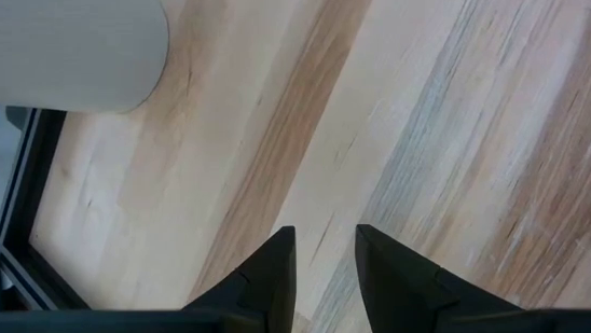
[request] What's the distance to the spot at pixel (355, 162) from the camera position, in cm?
[reply] about 18.3 cm
[request] Range to the spot at pixel (146, 260), in cm?
[reply] about 25.0 cm
[request] what depth is the spot at pixel (323, 163) at
Use cm.
[reply] about 19.2 cm
[request] Please report the distance between the lens and the spot at pixel (251, 56). Use cm.
[reply] about 21.7 cm
[request] The spot at pixel (588, 211) and the spot at pixel (235, 207): which one is nearer to the camera?
[reply] the spot at pixel (588, 211)
[request] From this vantage point, how far off is the spot at pixel (351, 163), in cm?
[reply] about 18.5 cm
[request] Please compute the straight-line distance between the spot at pixel (351, 163) and the spot at pixel (588, 211). Use cm.
[reply] about 10.1 cm
